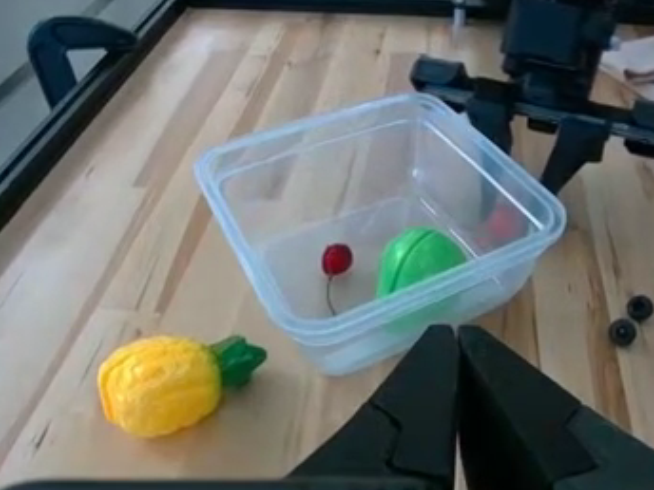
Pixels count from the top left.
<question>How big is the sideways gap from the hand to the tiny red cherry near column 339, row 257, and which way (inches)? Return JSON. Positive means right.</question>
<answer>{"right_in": -2.2}</answer>
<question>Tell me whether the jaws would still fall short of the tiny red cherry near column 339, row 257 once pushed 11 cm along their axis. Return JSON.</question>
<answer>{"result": true}</answer>
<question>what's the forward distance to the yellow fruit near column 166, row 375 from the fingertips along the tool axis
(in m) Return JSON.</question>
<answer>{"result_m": 0.156}</answer>
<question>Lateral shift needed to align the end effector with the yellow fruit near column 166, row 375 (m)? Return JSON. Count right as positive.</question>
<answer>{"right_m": -0.126}</answer>
